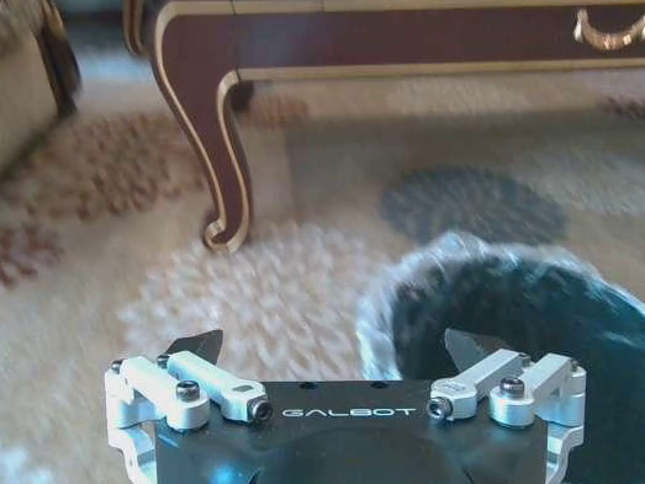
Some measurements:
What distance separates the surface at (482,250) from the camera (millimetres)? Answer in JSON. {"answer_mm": 435}
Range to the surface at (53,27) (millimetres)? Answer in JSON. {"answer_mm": 1244}
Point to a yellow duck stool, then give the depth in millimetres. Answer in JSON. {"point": null, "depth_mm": null}
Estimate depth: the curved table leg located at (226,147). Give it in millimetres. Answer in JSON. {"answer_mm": 758}
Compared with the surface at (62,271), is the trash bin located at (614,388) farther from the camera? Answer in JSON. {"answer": false}
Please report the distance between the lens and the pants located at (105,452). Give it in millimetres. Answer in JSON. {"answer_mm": null}
